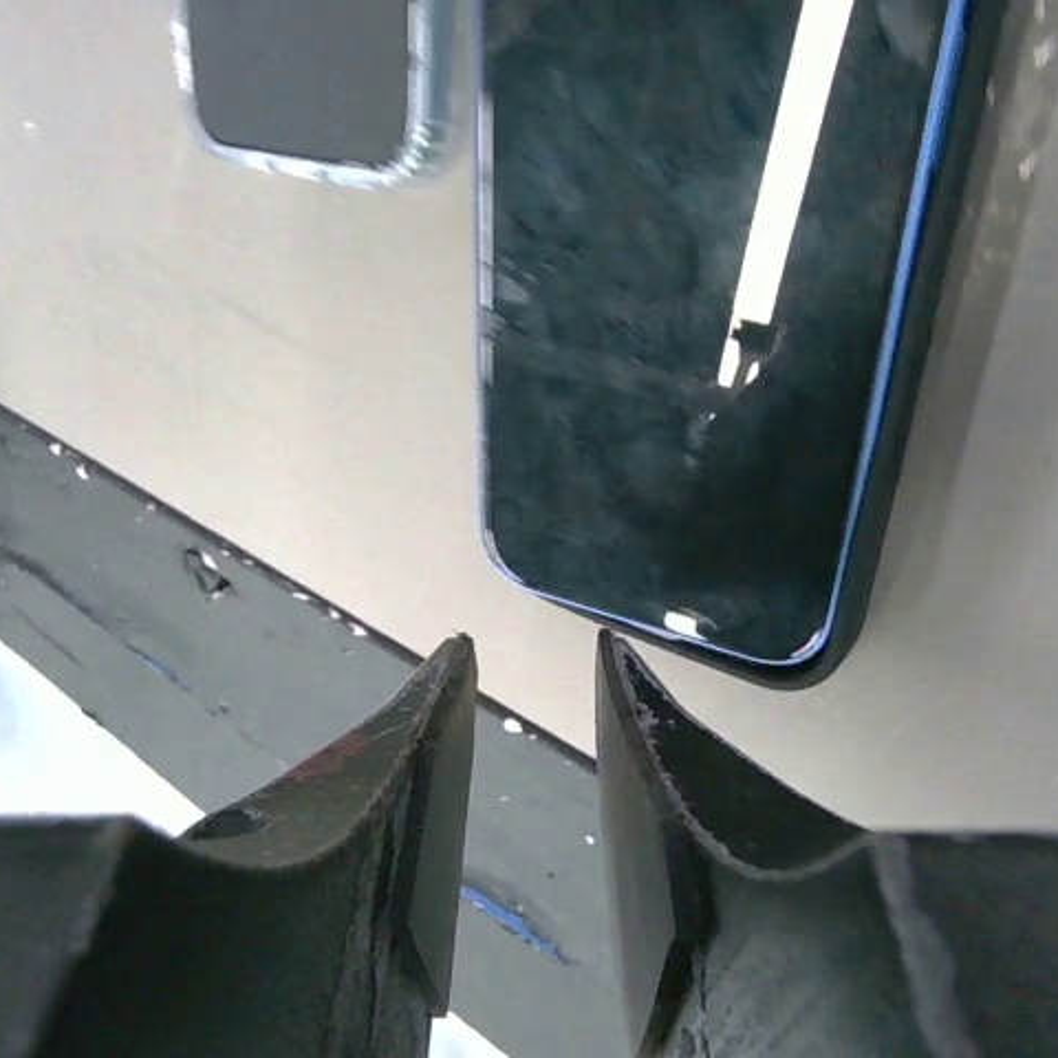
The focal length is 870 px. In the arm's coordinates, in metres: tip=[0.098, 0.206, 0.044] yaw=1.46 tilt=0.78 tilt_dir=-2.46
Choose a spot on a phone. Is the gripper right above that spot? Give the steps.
Phone: at (706, 188)
Going straight down, the gripper lands at: (603, 608)
Gap right in the image ≈ 0.017 m
Gap up in the image ≈ 0.075 m
Image right, in the arm's axes = (cos(yaw), sin(yaw)) = (cos(1.46), sin(1.46)) = (0.111, 0.994)
Image up, in the arm's axes = (-sin(yaw), cos(yaw)) = (-0.994, 0.111)
Move = gap right * image right + gap up * image up = 0.017 * (0.111, 0.994) + 0.075 * (-0.994, 0.111) = (-0.073, 0.025) m
Target = tip + move = (0.098, 0.206) + (-0.073, 0.025) = (0.025, 0.231) m
Distance to move = sqrt((-0.073)^2 + 0.025^2) = 0.077 m
Lined up (within 0.02 m)? 0.077 >= 0.02, so no
